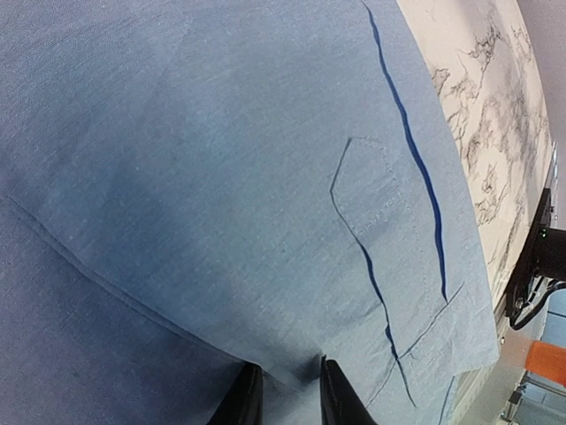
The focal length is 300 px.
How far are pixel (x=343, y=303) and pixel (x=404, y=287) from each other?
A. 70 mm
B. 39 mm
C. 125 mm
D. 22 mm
B. 39 mm
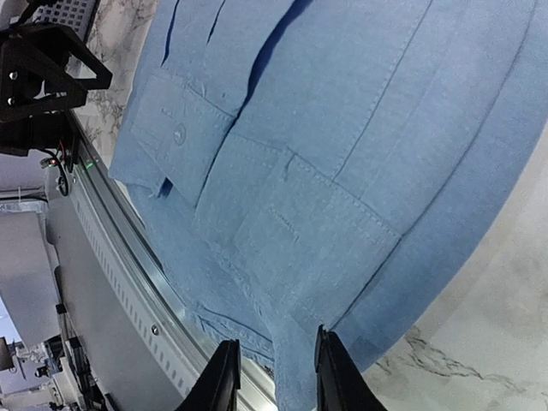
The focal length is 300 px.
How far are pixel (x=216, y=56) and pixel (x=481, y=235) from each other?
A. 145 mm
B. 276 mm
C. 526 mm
A. 145 mm
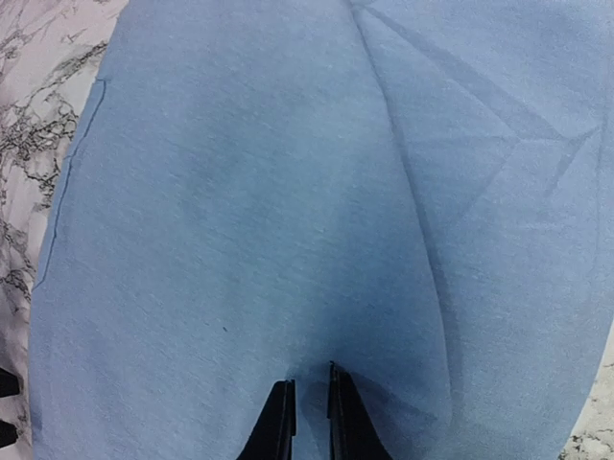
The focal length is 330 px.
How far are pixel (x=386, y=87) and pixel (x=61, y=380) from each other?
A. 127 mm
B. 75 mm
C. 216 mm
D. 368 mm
C. 216 mm
